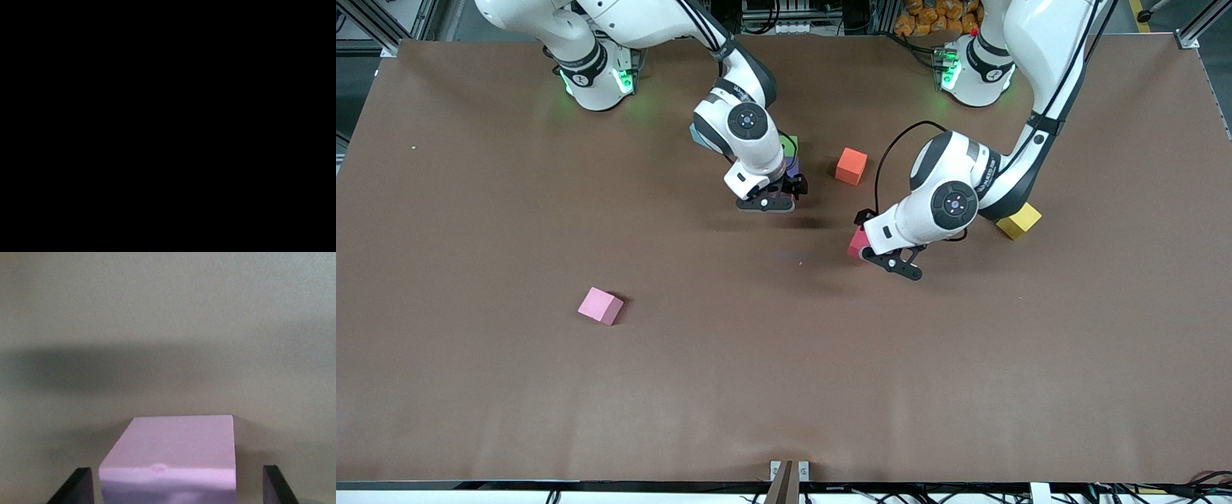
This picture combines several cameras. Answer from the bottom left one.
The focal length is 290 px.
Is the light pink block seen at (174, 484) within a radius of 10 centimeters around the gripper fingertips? yes
